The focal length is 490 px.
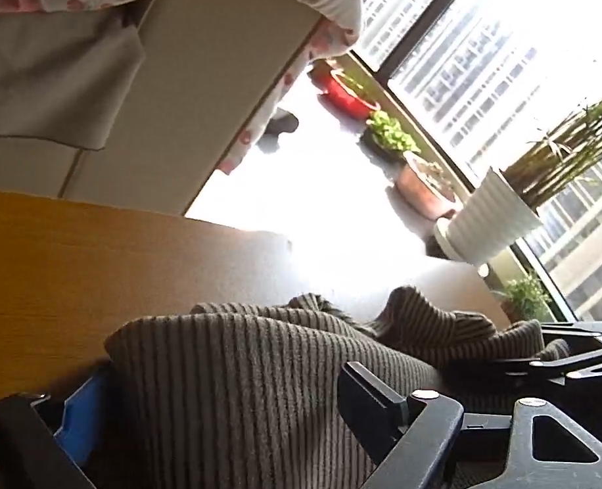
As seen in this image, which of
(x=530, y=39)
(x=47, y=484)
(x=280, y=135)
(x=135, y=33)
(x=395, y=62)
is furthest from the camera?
(x=395, y=62)

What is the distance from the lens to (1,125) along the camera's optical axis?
552 mm

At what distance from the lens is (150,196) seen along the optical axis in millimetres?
807

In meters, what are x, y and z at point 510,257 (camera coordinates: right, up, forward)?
(0.954, -0.056, 2.093)

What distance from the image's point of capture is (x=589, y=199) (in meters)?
1.972

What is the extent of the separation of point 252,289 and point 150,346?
112mm

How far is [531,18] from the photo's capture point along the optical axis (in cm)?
226.6

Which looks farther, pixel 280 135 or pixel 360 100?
pixel 360 100

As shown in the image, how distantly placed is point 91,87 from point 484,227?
1717 mm

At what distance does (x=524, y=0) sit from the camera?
7.486ft

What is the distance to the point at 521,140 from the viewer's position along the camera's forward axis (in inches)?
93.13

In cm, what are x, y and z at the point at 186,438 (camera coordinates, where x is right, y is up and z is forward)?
(-3.1, -5.5, 12.9)

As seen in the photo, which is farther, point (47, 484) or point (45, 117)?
point (45, 117)

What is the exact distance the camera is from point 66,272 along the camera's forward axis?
17.9 centimetres

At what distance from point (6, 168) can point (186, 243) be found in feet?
1.771

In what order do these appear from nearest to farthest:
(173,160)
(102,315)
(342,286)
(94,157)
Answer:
1. (102,315)
2. (342,286)
3. (94,157)
4. (173,160)

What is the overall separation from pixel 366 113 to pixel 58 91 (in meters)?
2.278

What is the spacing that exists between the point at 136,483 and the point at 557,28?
2.743 meters

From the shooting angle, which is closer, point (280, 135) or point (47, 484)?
point (47, 484)

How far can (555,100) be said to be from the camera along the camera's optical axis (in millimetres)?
2201

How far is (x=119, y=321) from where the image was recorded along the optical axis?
18.1cm

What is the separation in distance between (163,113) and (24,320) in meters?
0.586

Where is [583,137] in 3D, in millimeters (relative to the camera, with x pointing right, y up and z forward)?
(1157, 427, 1724)
